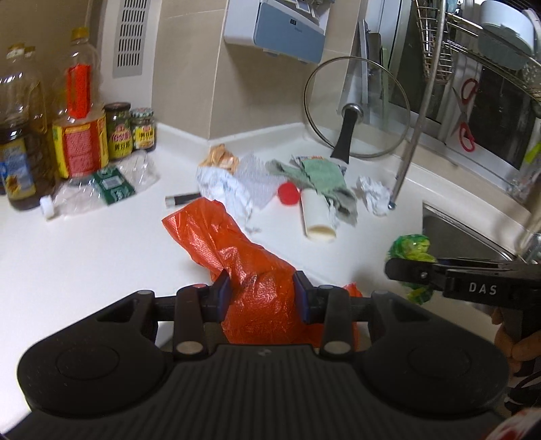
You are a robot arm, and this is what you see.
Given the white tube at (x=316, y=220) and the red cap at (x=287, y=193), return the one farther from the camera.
The red cap.
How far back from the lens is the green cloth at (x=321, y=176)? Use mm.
452 mm.
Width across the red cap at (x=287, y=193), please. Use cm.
4 cm.
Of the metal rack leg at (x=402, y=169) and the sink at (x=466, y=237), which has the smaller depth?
The metal rack leg.
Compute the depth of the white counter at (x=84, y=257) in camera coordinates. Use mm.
261 mm.
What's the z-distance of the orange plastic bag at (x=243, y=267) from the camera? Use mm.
147 mm.
